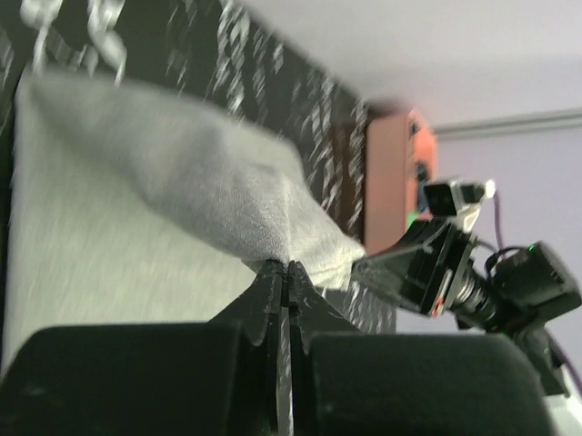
- How far is point x=134, y=226 from where the picture was taken?
1: 0.07 m
2: 0.14 m
3: 0.27 m
- 3
- What distance is point x=22, y=63 from the camera at?
1: 0.46 m
2: 0.10 m
3: 0.21 m
4: 1.01 m
- 3
- How far is point x=133, y=19 from where the picture was taken?
1: 0.39 m
2: 0.55 m
3: 0.19 m
4: 0.27 m
- 4
- closer one? point x=307, y=289 / point x=515, y=116
1: point x=515, y=116
2: point x=307, y=289
- 2
- Kindly provide the distance between point x=134, y=226 and point x=515, y=116.
1: 1.22 m
2: 0.78 m
3: 0.50 m
4: 1.91 m
- 2
- Report the depth value at point x=555, y=373.
1: 0.37 m
2: 0.67 m
- 1
- What is the distance between the camera and point x=511, y=259?
1: 0.37 m
2: 0.57 m
- 1
